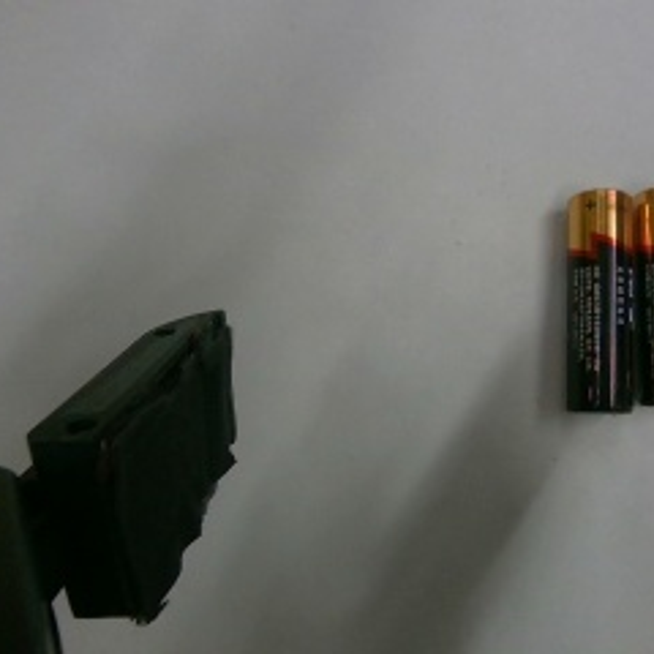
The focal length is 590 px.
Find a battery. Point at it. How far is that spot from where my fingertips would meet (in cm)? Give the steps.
Where the fingertips would meet: at (459, 366), depth ≈ 11.4 cm
Battery: at (598, 358), depth ≈ 12.9 cm
Forward = object depth − fingertip depth = 12.9 − 11.4 = 1.5 cm
Right of the fingertips ≈ 3.2 cm
Down from the fingertips ≈ -0.1 cm
Total distance = √(forward² + right² + down²) = √(1.5² + 3.2² + (-0.1)²) = 3.5 cm
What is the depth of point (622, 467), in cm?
13.4
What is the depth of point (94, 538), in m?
0.065
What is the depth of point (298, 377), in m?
0.132
